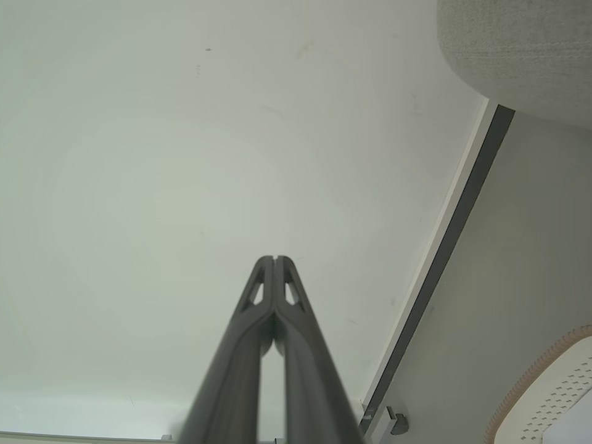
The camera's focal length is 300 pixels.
> distance pixel (x=393, y=84) and pixel (x=197, y=187)
A. 426 mm B. 220 mm
A.
> Depth of pixel (x=89, y=240) from the viewer?
A. 646 mm B. 1152 mm C. 362 mm D. 2055 mm
A.
> Is pixel (x=33, y=338) at a shallower depth than pixel (x=197, y=187)?
A. No B. Yes
A.
> At what distance from the camera does pixel (x=474, y=366) appear?
A. 1108 mm B. 650 mm C. 381 mm D. 223 mm
B.
